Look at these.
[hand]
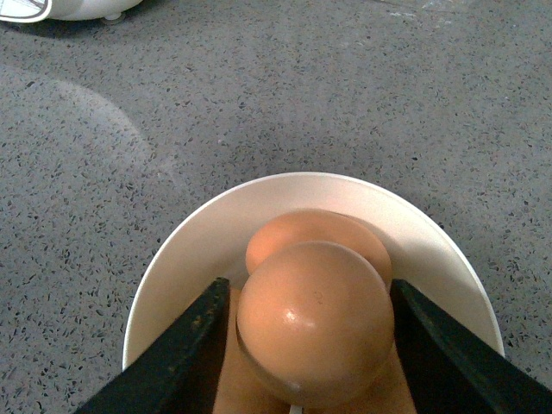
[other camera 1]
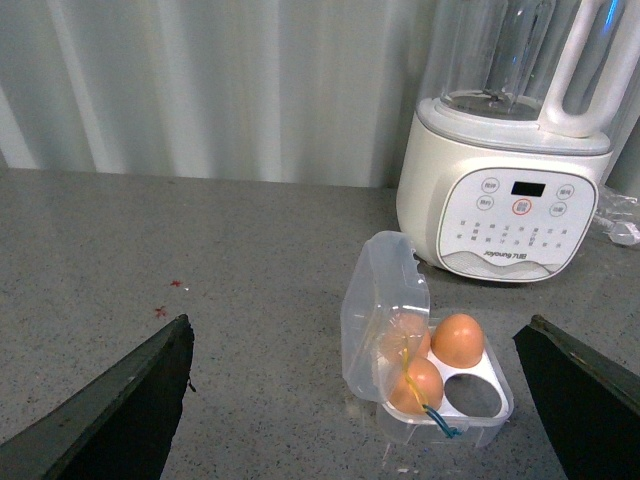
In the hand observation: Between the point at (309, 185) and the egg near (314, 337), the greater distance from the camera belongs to the point at (309, 185).
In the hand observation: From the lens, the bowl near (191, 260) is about 5 inches away.
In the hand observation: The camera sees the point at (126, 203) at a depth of 7 inches.
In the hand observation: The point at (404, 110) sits 8 inches from the camera.
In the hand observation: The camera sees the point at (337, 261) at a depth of 3 inches.
